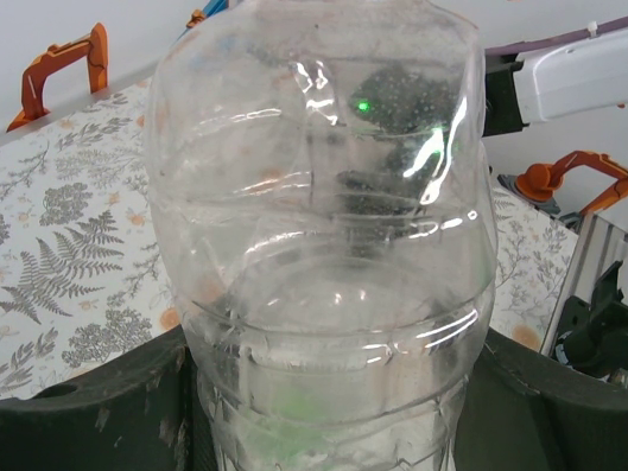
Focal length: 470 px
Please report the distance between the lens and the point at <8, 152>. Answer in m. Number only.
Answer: 0.599
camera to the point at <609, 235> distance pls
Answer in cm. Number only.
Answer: 75.1
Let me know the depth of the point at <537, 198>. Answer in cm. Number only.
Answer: 81.6
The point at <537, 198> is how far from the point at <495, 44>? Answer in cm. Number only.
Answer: 27.9
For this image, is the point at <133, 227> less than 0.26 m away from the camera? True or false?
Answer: False.
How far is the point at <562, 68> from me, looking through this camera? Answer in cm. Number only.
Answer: 35.2
